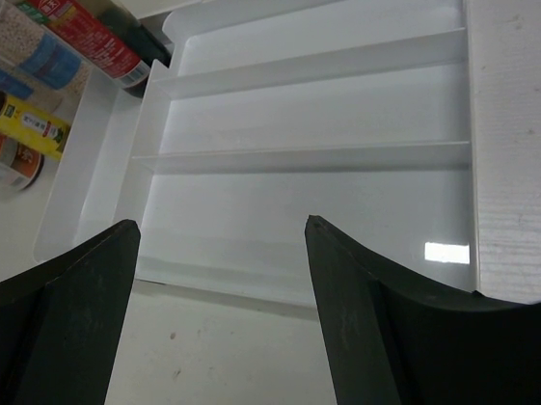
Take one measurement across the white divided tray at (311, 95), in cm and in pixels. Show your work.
Physical span ≈ 35.3 cm
Opposite edges: (71, 136), (469, 119)
Span in pixels = √((469 − 71)² + (136 − 119)²) = 398 px
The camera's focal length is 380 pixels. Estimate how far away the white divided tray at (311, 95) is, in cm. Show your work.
Depth = focal length × physical span / span in pixels = 380 × 35.3 / 398 = 33.7 cm
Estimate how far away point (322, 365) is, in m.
0.239
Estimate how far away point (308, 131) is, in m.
0.301
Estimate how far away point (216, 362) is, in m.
0.273
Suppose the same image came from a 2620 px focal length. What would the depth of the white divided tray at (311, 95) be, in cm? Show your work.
Depth = focal length × physical span / span in pixels = 2620 × 35.3 / 398 = 232.4 cm
